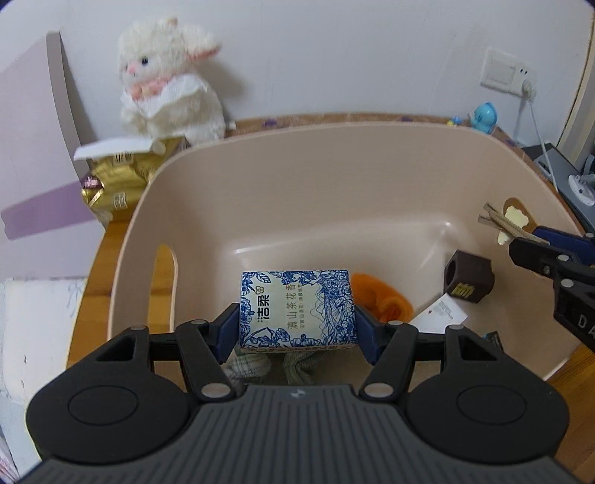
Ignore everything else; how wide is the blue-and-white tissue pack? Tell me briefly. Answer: Measured across, the blue-and-white tissue pack comes to 6.0 centimetres.
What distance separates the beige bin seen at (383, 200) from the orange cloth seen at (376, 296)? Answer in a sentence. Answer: From the beige bin seen at (383, 200) to the orange cloth seen at (376, 296) it is 10.1 centimetres.
